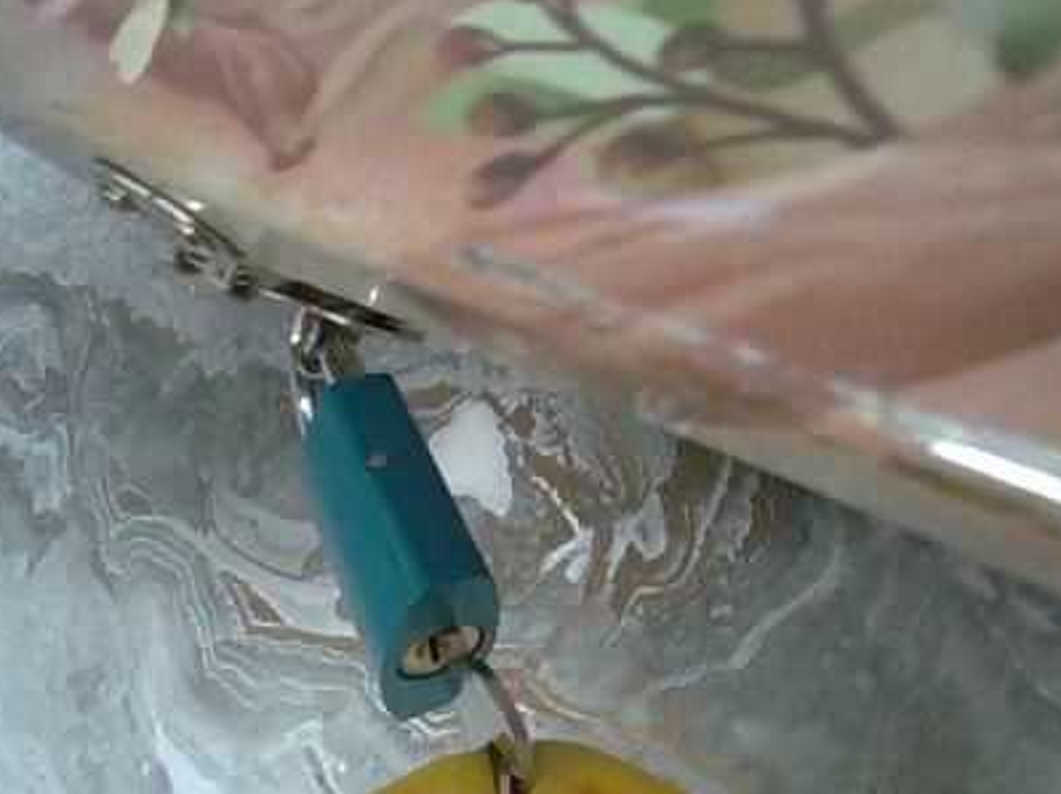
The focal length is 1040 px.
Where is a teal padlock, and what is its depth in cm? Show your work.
Pixel: (414, 574)
Edges: (324, 536), (448, 487)
Apparent size = sqrt((448 - 324)^2 + (536 - 487)^2) = 133 px
Real size ≈ 1.2 cm
Distance from the camera = focal length * real size / apparent size = 1040 * 1.2 / 133 = 9.4 cm
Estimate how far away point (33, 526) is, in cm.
24.9
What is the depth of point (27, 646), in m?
0.234
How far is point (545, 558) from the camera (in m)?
0.150
